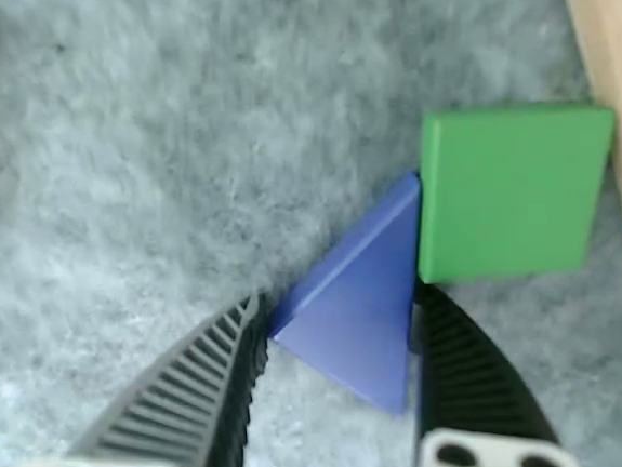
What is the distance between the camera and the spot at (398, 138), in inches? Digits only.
4.1
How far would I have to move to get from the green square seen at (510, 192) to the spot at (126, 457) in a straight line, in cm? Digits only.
8.5
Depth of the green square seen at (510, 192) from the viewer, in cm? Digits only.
9.9
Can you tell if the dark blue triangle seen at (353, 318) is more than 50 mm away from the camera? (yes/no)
yes
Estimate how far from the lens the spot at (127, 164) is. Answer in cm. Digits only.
10.6
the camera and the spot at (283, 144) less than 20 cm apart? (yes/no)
yes
